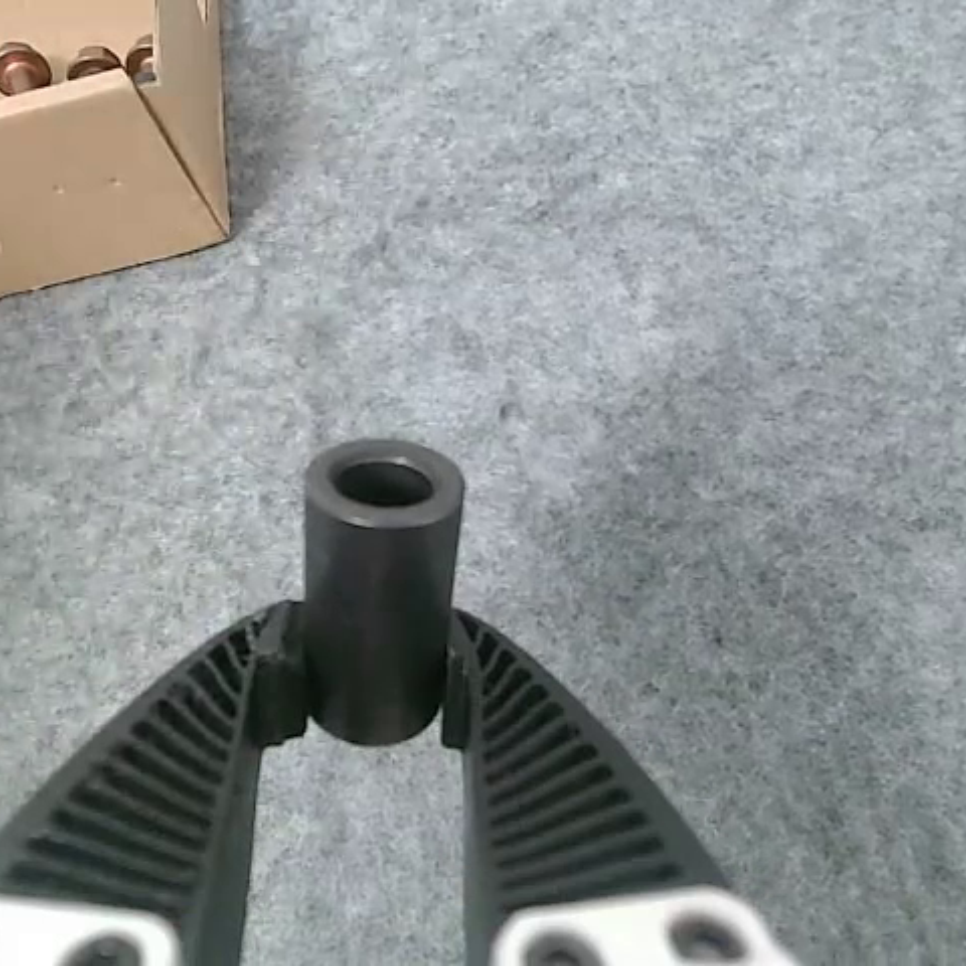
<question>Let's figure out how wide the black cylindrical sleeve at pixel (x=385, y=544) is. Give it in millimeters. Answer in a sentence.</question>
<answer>The black cylindrical sleeve at pixel (x=385, y=544) is approximately 19 mm in width.</answer>
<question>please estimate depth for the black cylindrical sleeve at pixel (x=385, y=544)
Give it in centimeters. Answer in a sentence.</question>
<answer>In this image, the depth of the black cylindrical sleeve at pixel (x=385, y=544) is roughly 10.8 cm.</answer>
